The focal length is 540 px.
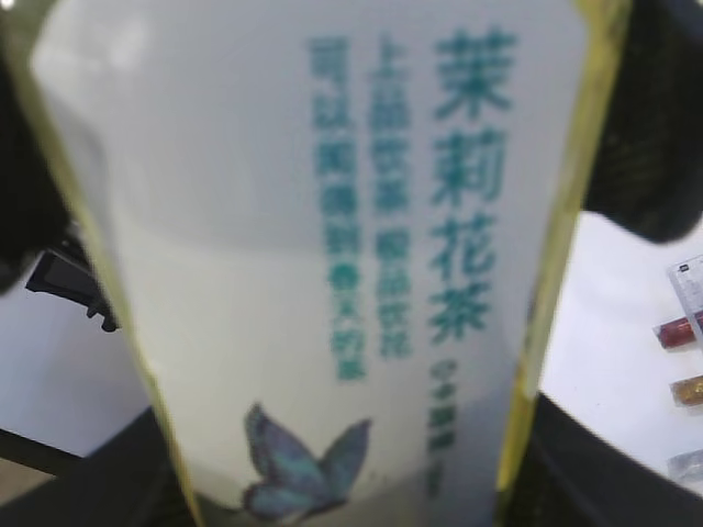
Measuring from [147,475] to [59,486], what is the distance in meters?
0.01

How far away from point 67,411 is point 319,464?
2719 millimetres

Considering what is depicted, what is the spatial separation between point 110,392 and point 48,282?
2.479 ft

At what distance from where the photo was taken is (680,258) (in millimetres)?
375

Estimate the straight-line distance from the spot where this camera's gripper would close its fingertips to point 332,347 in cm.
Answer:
6.5

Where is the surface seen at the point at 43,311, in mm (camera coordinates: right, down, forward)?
(-1309, 288, 2290)

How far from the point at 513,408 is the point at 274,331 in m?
0.04

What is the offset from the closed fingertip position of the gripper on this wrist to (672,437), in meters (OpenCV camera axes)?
(0.189, 0.089, 0.198)

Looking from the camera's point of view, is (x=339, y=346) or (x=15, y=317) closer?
(x=339, y=346)

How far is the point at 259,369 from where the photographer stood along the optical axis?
0.06 metres

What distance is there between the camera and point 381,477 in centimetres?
7.1

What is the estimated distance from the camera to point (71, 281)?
6.087 ft

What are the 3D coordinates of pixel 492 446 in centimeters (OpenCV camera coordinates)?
(1.8, 2.7, 7.2)

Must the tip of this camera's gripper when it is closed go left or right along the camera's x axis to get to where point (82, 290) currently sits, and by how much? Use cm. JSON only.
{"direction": "left", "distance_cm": 91.6}

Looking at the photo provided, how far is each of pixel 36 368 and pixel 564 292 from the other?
2.47 m

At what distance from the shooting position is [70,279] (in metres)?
1.86

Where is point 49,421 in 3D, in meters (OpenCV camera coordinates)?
(-1.323, 0.776, 2.365)

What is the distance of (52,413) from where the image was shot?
7.746ft

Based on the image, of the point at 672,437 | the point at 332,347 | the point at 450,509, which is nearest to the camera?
the point at 332,347

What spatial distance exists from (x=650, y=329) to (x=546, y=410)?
0.32 meters

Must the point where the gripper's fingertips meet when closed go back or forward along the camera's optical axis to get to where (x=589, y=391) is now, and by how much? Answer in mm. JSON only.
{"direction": "forward", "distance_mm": 248}

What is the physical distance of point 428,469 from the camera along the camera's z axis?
2.81 inches

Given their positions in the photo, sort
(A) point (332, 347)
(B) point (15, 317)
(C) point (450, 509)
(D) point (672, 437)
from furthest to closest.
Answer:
1. (B) point (15, 317)
2. (D) point (672, 437)
3. (C) point (450, 509)
4. (A) point (332, 347)

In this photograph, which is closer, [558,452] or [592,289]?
[558,452]

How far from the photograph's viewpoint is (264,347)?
0.186ft

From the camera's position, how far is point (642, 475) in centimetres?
6.9
